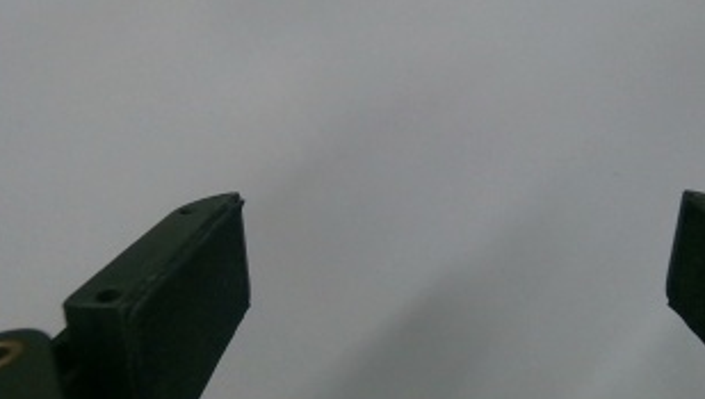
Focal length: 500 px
camera range to the spot at (605,135) - 0.169 m
distance from camera to the spot at (311,349) - 0.151 m
the spot at (701,277) z-depth - 0.084 m
the spot at (115,33) depth (from camera) - 0.250 m
camera-to-spot at (274,106) distance - 0.206 m
distance camera to the spot at (366,327) - 0.151 m
